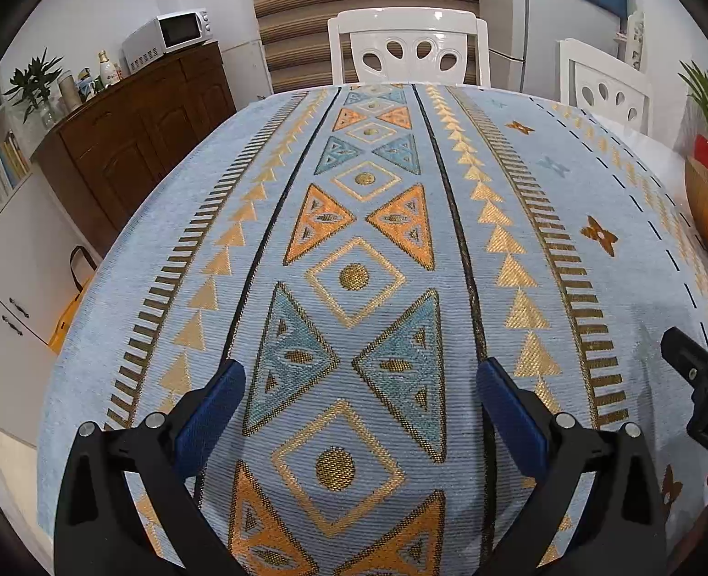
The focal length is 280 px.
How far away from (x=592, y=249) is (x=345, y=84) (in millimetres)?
497

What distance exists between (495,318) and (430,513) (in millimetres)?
99

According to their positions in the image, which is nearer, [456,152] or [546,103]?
[456,152]

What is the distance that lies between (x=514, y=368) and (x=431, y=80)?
25.21 inches

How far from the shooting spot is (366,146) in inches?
9.99

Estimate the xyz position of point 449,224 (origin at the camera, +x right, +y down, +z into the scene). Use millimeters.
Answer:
(63, -41, 176)

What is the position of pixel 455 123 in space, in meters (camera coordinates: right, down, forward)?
(0.119, -0.193, 0.278)

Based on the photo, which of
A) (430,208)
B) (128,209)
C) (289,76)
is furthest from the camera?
(289,76)

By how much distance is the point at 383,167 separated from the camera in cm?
22.6

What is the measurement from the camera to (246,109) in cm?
41.5

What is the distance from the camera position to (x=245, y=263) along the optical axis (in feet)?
0.578

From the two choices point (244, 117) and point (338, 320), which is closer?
point (338, 320)

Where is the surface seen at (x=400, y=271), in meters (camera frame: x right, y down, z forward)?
(0.026, -0.009, 0.158)

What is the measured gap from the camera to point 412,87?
15.09 inches

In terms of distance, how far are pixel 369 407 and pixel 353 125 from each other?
30.0 cm

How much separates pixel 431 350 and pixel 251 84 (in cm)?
197.8

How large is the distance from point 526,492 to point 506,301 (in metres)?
0.099

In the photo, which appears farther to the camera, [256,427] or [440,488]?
[256,427]

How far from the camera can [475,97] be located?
346 millimetres

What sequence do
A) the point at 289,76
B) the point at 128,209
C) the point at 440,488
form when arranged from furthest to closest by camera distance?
the point at 289,76 → the point at 128,209 → the point at 440,488

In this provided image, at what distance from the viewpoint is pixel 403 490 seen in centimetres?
9.2

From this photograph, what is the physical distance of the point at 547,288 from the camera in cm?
13.8

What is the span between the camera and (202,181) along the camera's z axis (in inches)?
10.26
